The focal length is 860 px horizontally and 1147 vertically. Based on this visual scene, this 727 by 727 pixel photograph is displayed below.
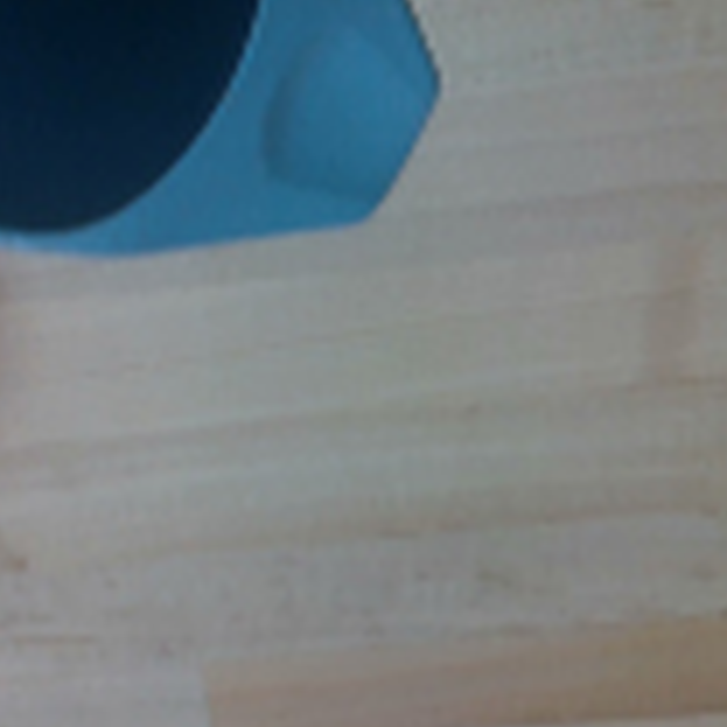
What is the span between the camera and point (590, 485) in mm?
266

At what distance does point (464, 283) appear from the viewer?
0.784 ft

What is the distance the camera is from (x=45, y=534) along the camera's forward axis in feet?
0.916

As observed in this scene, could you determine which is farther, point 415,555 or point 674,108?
point 415,555

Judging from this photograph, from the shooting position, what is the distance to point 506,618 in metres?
0.289

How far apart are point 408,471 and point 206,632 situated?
0.086 metres

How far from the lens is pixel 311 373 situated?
25.4cm

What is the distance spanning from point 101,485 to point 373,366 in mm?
92

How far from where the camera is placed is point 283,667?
30.1 centimetres

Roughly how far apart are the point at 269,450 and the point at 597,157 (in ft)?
0.377

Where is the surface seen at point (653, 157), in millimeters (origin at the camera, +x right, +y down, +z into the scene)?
(74, -39, 223)

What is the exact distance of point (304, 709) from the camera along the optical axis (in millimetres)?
309

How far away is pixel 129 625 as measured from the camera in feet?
0.965

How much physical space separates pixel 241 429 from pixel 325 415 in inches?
1.02

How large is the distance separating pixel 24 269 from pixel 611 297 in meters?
0.163

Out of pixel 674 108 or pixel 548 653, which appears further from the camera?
pixel 548 653

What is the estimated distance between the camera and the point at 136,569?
0.284 metres

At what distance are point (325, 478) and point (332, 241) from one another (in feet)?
0.200

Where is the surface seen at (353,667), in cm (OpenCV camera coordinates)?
(-0.4, 8.0, 30.1)

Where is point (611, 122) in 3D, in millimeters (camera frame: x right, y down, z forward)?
(62, -45, 220)
